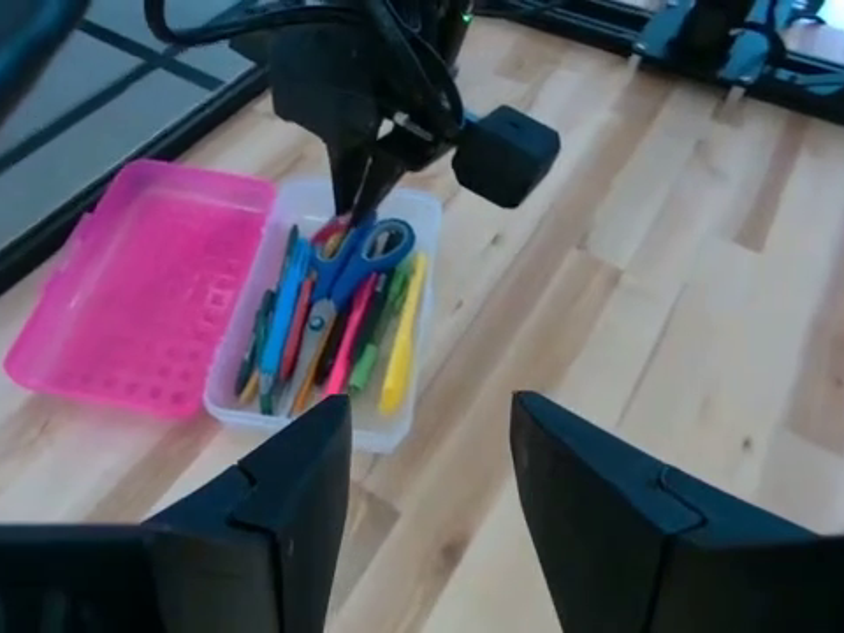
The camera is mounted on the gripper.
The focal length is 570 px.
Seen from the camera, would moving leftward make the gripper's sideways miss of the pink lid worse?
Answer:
no
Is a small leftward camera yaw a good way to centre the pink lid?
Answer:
yes
